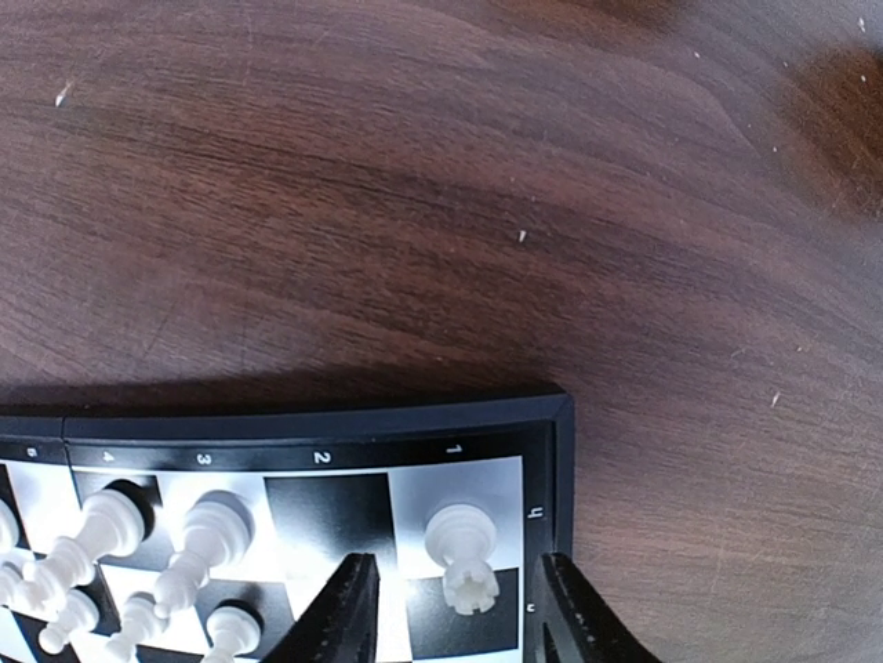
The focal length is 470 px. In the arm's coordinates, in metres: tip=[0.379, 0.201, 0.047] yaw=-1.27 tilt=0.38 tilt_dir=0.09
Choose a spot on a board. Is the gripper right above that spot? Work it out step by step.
Board: pixel (333, 484)
Where the gripper would land: (455, 578)
Gap right in the picture ≈ -0.028 m
Gap up in the picture ≈ 0.016 m
Picture right, in the arm's axes = (cos(yaw), sin(yaw)) = (cos(-1.27), sin(-1.27)) = (0.296, -0.955)
Picture up, in the arm's axes = (-sin(yaw), cos(yaw)) = (0.955, 0.296)
Move = gap right * picture right + gap up * picture up = -0.028 * (0.296, -0.955) + 0.016 * (0.955, 0.296) = (0.007, 0.031) m
Goal = tip + move = (0.379, 0.201) + (0.007, 0.031) = (0.386, 0.232) m
Distance to move = sqrt(0.007^2 + 0.031^2) = 0.032 m
Lined up (within 0.02 m)? 0.032 >= 0.02, so no
